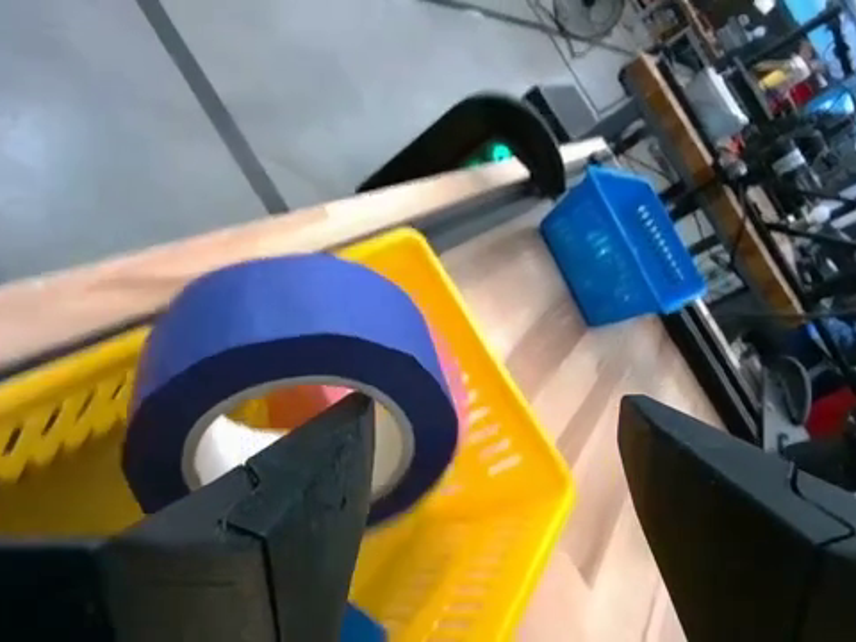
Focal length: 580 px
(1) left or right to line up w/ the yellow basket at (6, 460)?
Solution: left
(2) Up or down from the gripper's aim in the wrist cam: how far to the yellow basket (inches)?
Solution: down by 0.3
